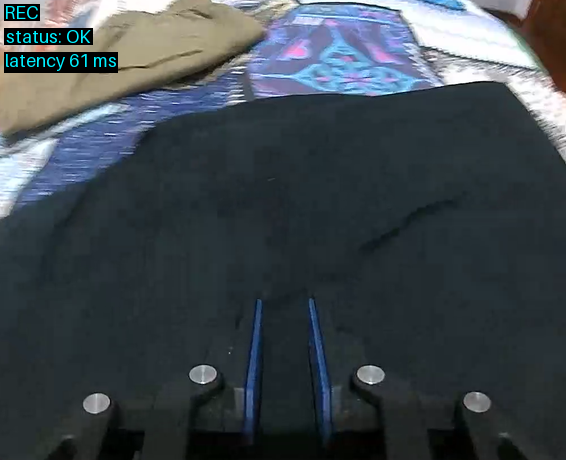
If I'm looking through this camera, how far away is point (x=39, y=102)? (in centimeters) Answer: about 29.4 centimeters
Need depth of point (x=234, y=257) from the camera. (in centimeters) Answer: about 14.7 centimeters
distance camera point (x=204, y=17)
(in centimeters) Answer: about 37.0 centimeters
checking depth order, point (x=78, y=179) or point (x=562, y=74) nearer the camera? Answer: point (x=78, y=179)
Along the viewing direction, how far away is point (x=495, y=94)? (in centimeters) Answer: about 18.8 centimeters
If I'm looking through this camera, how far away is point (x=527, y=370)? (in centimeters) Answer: about 10.2 centimeters
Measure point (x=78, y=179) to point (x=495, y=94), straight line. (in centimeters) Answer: about 30.6 centimeters
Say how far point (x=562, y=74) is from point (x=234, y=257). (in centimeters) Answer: about 219.5 centimeters
